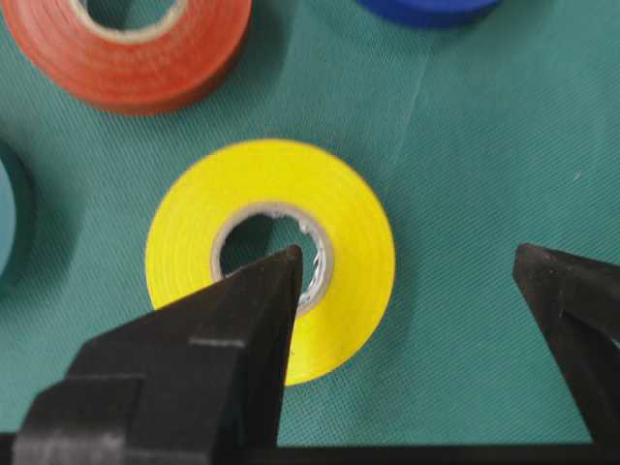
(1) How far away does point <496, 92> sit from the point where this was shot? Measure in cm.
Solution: approx. 21.2 cm
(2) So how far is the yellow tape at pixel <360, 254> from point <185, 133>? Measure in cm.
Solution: approx. 6.9 cm
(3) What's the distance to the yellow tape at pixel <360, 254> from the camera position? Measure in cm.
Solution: approx. 18.8 cm
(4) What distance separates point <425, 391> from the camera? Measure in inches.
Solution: approx. 8.1 in
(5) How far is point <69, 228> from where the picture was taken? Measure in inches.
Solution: approx. 7.8 in
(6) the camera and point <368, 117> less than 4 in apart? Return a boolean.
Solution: false
